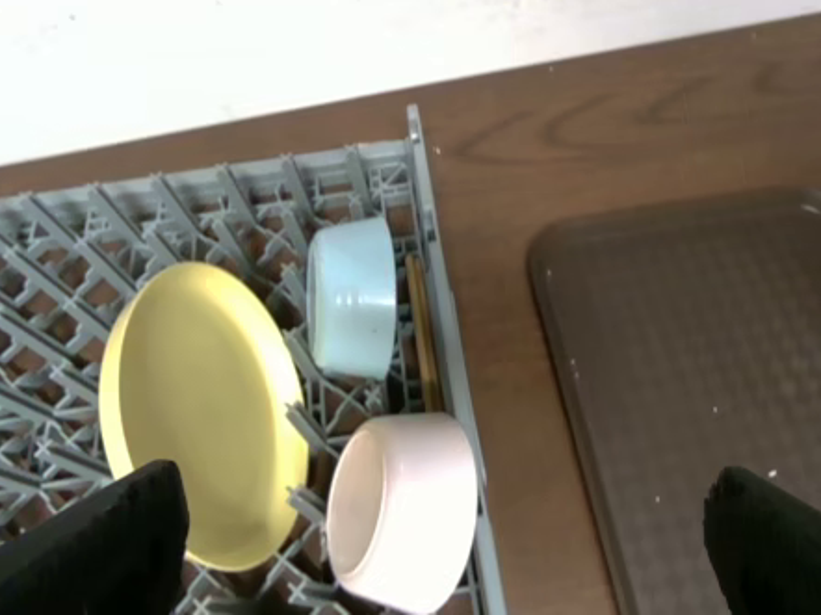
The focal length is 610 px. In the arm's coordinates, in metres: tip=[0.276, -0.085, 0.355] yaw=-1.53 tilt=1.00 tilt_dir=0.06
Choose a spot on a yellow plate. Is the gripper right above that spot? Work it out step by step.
Yellow plate: pixel (197, 370)
Going straight down, the gripper lands at: (458, 609)
Offset right in the image ≈ -0.166 m
Offset up in the image ≈ 0.129 m
Image right, in the arm's axes = (cos(yaw), sin(yaw)) = (cos(-1.53), sin(-1.53)) = (0.041, -0.999)
Image up, in the arm's axes = (-sin(yaw), cos(yaw)) = (0.999, 0.041)
Move = offset right × image right + offset up × image up = -0.166 × (0.041, -0.999) + 0.129 × (0.999, 0.041) = (0.122, 0.171) m
Goal = tip + move = (0.276, -0.085) + (0.122, 0.171) = (0.398, 0.086) m
Distance to move = √(0.122² + 0.171²) = 0.210 m
Lined up (within 0.02 m)? 0.210 ≥ 0.02, so no
